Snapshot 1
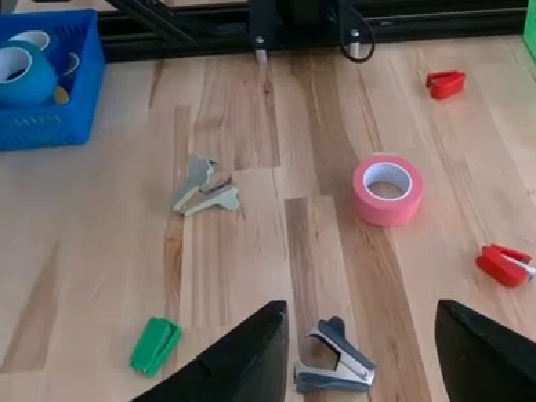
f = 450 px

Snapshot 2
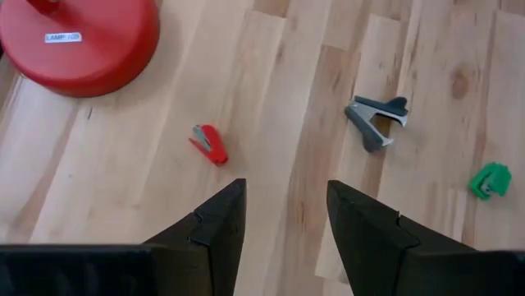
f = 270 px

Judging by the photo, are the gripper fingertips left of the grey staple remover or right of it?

left

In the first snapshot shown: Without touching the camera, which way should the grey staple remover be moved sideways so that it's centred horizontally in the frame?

left

